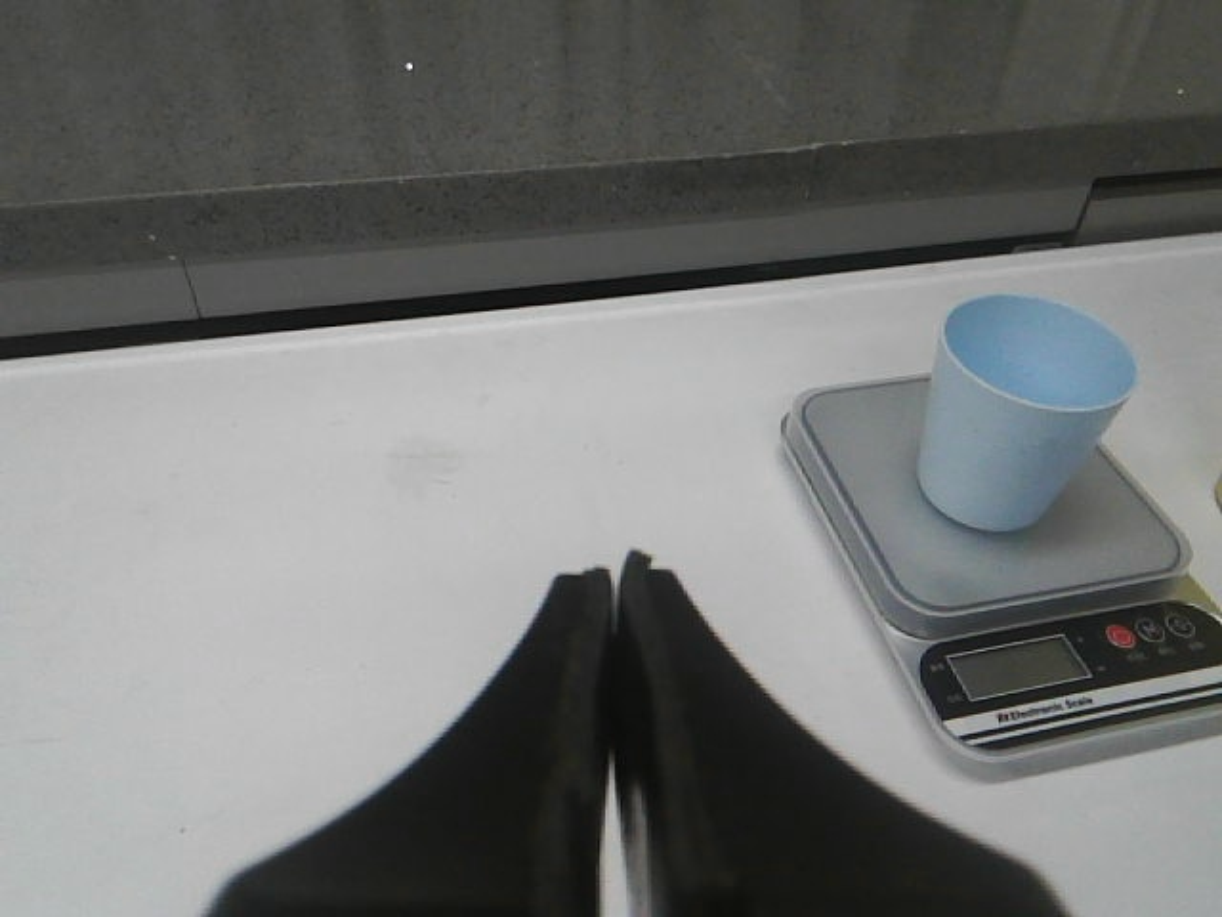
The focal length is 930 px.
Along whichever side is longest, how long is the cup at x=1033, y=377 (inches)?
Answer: 4 inches
